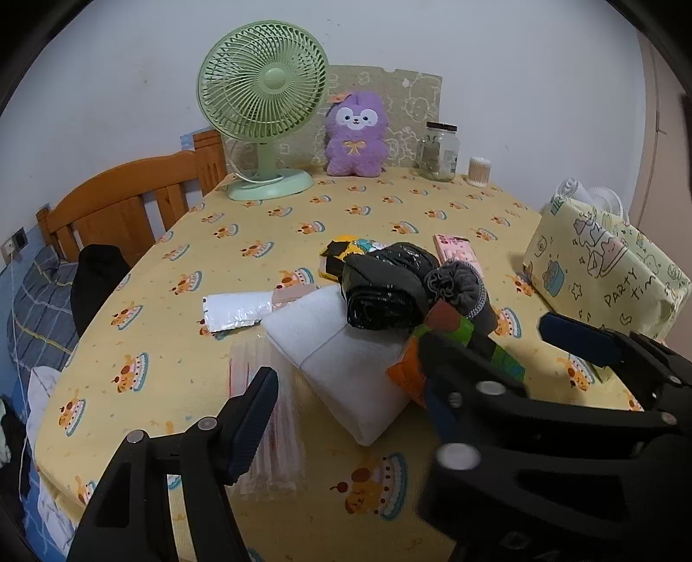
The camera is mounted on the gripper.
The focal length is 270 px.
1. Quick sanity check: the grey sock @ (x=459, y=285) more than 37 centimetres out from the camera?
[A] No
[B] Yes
[A]
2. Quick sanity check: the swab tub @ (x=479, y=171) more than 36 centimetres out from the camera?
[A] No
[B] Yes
[B]
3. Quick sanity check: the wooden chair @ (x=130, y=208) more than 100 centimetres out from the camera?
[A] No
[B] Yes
[A]
